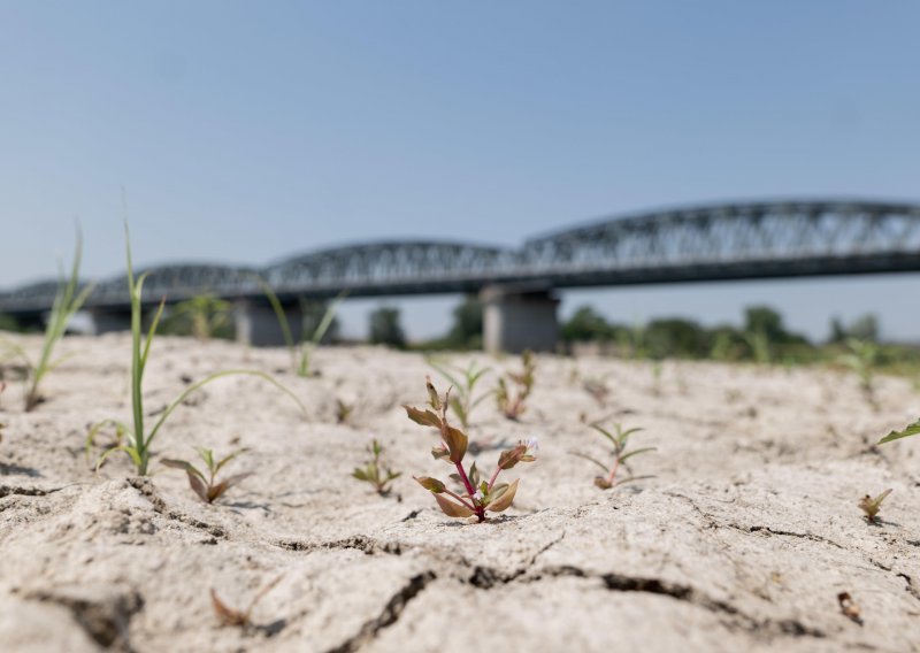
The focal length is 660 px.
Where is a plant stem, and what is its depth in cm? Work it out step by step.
Location: (470, 491)
Edge pixels: (457, 462), (483, 521)
Apparent size = sqrt((483 - 457)^2 + (521 - 462)^2) = 64 px
Physical size ≈ 2.5 cm
Distance = focal length * physical size / apparent size = 660 * 2.5 / 64 = 25.8 cm
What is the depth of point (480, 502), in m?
0.259
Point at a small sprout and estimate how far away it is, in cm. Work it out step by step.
Location: (470, 477)
Edge pixels: (427, 379), (500, 511)
Apparent size = sqrt((500 - 427)^2 + (511 - 379)^2) = 151 px
Physical size ≈ 6.1 cm
Distance = focal length * physical size / apparent size = 660 * 6.1 / 151 = 26.7 cm
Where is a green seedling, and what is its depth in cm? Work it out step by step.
Location: (137, 385)
Edge pixels: (125, 222), (142, 475)
Apparent size = sqrt((142 - 125)^2 + (475 - 222)^2) = 254 px
Physical size ≈ 12.2 cm
Distance = focal length * physical size / apparent size = 660 * 12.2 / 254 = 31.7 cm
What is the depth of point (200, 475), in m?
0.297
